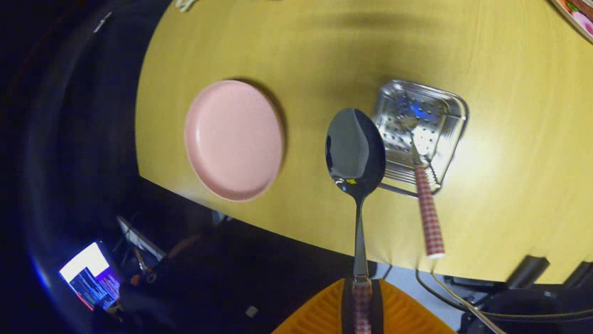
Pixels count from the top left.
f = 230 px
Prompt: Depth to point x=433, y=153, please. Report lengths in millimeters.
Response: Around 228 mm

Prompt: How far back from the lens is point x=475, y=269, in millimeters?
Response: Around 236 mm

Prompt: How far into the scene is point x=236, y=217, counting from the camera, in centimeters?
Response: Around 42.2 cm

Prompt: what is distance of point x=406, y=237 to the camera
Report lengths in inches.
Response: Around 10.9 in

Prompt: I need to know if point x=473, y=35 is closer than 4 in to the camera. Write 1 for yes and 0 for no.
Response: 0

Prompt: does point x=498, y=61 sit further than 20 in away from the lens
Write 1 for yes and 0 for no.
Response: 0

